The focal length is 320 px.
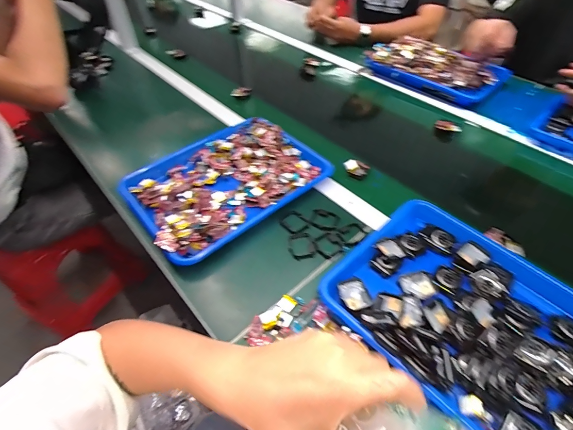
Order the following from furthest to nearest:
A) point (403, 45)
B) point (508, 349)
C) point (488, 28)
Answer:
point (403, 45)
point (488, 28)
point (508, 349)

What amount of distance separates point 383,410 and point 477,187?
1.20 m

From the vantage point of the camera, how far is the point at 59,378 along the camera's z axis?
10.71 inches

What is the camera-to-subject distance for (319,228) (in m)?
0.52

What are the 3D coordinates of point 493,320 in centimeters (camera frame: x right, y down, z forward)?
(24.9, 12.7, 38.0)

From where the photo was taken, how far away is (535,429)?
0.31 meters

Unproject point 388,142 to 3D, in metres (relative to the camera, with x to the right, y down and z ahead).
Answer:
(0.550, -0.391, 1.707)

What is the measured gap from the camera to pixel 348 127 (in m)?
1.77

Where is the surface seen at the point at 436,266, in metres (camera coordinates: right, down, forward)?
(0.215, 0.074, 0.454)

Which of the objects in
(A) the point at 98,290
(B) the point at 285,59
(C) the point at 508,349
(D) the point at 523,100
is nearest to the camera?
(C) the point at 508,349

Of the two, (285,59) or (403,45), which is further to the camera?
(285,59)

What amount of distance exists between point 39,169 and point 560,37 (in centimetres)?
156.3

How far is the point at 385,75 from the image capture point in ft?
2.90

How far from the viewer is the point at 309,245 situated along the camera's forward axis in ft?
1.63

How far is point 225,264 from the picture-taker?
503 millimetres

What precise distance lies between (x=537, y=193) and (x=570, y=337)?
81.6 centimetres

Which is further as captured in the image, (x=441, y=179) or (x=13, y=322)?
(x=441, y=179)

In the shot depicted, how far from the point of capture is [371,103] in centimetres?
157.6

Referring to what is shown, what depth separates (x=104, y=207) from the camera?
3.411 ft

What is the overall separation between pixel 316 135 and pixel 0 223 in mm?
1463

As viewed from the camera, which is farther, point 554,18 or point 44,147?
point 44,147

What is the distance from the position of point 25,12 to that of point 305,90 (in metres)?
1.26

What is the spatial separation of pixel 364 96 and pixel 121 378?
1.55m
